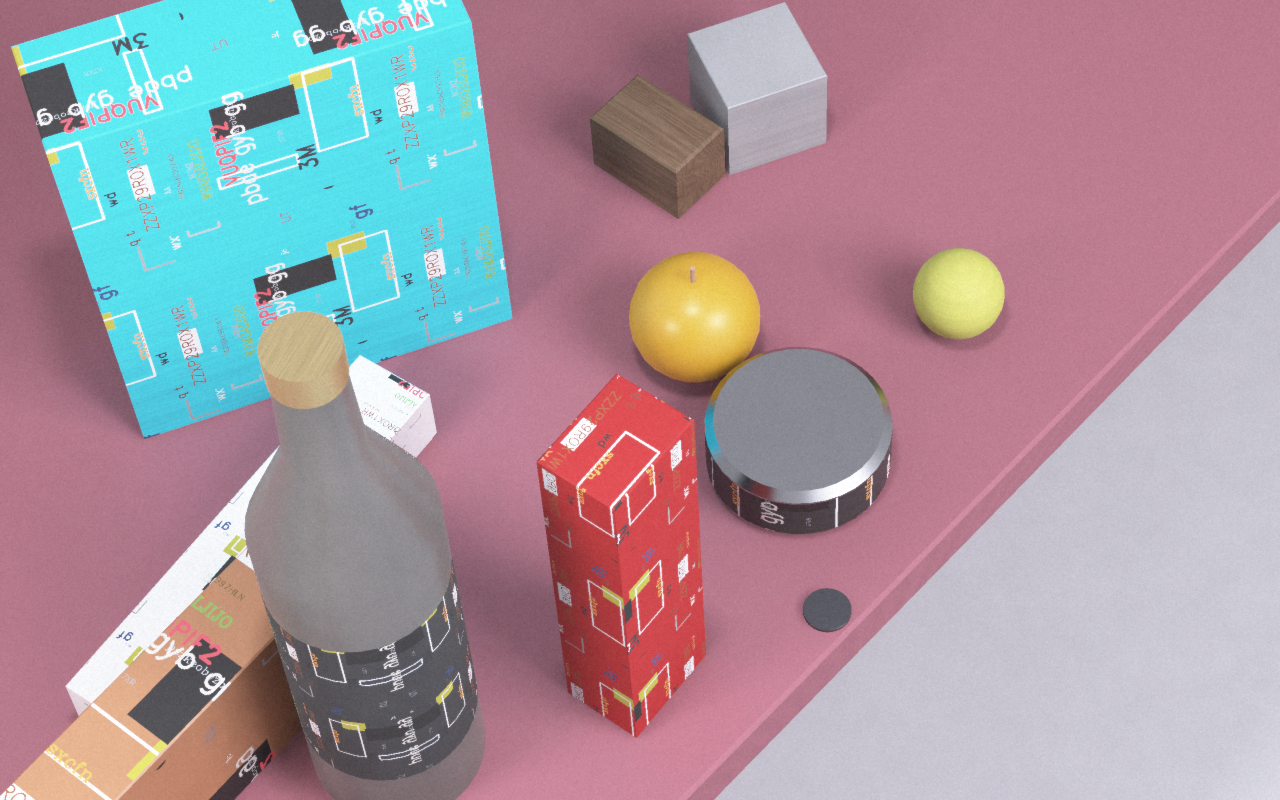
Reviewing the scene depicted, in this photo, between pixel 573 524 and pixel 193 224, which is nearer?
pixel 573 524

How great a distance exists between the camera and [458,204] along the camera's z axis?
127.8 centimetres

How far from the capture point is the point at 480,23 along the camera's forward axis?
4.817ft

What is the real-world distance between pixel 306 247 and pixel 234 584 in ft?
0.537

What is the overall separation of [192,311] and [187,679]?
186 millimetres

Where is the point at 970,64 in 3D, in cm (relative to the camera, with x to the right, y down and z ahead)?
(16.7, -17.0, 143.8)

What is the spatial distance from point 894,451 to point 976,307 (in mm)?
77

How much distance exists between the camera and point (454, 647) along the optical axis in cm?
113.9

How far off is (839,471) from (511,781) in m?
0.200

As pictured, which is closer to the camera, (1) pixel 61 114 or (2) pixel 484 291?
(1) pixel 61 114

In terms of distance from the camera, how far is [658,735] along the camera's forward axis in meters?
1.234

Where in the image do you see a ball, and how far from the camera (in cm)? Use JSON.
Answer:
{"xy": [958, 293], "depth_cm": 131.1}

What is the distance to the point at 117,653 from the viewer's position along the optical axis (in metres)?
1.230

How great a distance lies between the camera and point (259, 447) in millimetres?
1327

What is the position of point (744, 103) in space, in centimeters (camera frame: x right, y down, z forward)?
(5.0, -14.2, 136.4)

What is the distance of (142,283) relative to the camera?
124.2 cm

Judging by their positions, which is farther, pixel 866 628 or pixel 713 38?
pixel 713 38

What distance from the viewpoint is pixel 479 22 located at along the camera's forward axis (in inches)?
57.82
